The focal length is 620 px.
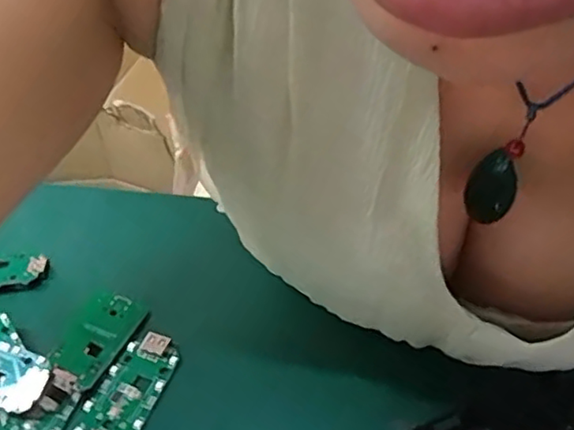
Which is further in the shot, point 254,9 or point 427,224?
point 427,224

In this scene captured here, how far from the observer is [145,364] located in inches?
11.95

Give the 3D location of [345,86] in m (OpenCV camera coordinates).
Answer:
(0.017, -0.039, 0.196)

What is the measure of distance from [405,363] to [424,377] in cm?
1.3

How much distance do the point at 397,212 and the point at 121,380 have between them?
16.6 cm

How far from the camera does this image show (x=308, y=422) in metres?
0.311

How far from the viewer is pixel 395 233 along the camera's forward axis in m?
0.223

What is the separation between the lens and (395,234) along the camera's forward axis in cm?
22.3

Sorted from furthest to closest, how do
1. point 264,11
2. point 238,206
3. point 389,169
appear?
point 238,206
point 389,169
point 264,11

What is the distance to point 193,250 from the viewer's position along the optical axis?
14.75 inches

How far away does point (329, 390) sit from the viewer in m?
0.311

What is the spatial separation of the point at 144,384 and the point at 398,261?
0.469 ft

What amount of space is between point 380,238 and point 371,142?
40mm

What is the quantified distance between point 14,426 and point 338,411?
15.7cm

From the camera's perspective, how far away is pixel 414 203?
211 mm

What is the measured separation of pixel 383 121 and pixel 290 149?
1.36 inches

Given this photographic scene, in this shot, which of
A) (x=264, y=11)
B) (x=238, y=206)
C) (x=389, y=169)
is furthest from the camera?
(x=238, y=206)

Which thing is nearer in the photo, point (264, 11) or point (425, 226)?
point (264, 11)

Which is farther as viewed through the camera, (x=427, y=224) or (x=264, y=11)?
(x=427, y=224)

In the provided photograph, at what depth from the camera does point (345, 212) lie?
22.8 centimetres

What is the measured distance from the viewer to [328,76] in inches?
7.67

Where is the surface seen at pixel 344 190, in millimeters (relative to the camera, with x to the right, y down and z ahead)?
(20, -8, 221)

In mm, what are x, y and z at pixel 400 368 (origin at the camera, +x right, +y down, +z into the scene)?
(56, 76, 307)
